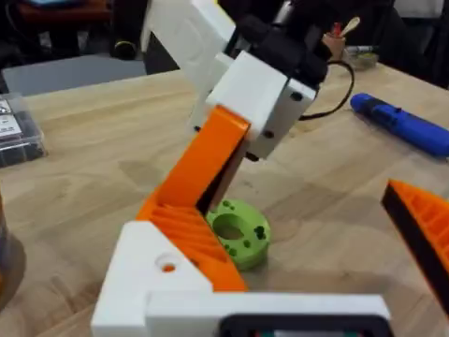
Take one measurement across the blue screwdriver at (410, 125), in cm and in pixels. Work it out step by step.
True size ≈ 4.3 cm
Edges: (404, 139), (415, 116)
Size in pixels = sqrt((415 - 404)^2 + (139 - 116)^2) = 25 px
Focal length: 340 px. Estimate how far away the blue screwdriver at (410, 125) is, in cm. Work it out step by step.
Depth = focal length * true size / size in pixels = 340 * 4.3 / 25 = 58.5 cm
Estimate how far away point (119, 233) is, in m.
0.364
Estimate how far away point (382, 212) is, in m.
0.448
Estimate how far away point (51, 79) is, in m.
1.221
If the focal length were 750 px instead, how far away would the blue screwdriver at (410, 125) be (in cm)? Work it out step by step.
Depth = focal length * true size / size in pixels = 750 * 4.3 / 25 = 129.0 cm
